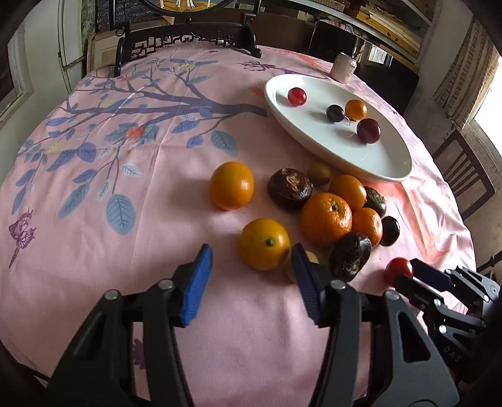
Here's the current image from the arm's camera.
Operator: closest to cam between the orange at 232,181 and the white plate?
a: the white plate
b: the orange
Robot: b: the orange
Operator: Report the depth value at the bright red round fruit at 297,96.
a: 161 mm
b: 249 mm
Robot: b: 249 mm
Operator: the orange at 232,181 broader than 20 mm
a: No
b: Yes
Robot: b: Yes
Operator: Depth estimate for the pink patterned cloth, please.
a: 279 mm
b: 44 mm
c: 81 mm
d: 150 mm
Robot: d: 150 mm
